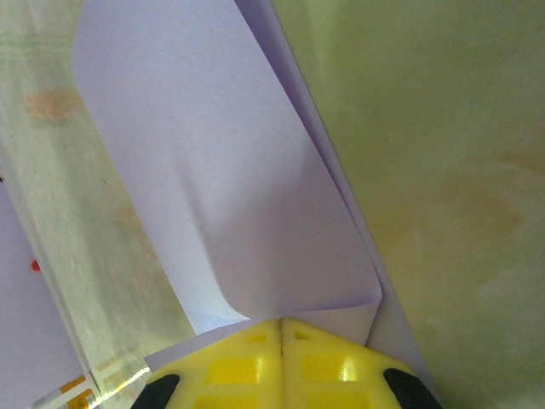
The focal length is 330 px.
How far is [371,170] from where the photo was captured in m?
0.061

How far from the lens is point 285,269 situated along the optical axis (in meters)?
0.087

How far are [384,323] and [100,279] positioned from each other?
0.235 meters

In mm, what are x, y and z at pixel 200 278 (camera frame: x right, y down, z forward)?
(-28, 27, 123)

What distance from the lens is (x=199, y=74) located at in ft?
0.284

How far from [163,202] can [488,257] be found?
4.21 inches

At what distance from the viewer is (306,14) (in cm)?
6.0

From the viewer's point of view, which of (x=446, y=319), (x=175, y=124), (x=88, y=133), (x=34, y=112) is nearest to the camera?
(x=446, y=319)

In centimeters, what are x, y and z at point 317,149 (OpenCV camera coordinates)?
(0.9, -1.1, 6.8)

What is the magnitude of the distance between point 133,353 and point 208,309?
0.157 m

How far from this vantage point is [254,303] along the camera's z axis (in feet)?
0.336

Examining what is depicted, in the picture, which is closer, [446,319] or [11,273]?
[446,319]

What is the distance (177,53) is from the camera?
9.0cm

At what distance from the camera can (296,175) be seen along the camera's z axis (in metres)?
0.074

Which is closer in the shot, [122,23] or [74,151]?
[122,23]

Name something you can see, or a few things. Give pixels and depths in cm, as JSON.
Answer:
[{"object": "paper sheet", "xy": [238, 187], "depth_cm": 9.0}]

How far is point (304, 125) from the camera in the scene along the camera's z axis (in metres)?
0.068
